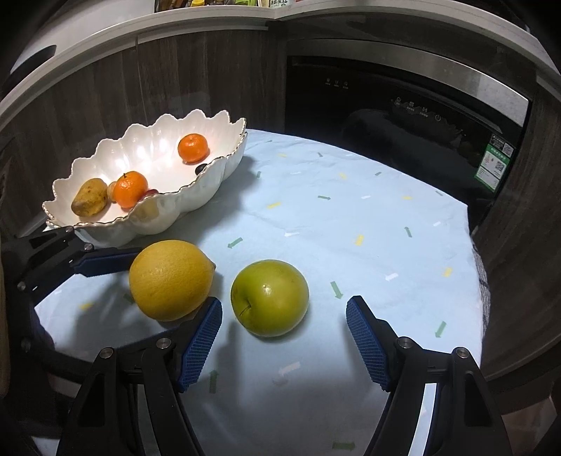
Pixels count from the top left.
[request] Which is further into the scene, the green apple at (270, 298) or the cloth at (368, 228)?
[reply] The cloth
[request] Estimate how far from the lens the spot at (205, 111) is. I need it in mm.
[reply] 484 mm
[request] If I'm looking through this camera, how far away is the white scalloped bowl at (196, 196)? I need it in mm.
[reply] 170 mm
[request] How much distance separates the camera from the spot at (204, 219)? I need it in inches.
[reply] 8.3 in
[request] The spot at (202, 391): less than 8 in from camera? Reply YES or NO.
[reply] YES
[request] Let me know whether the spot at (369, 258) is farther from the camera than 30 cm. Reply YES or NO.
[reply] NO
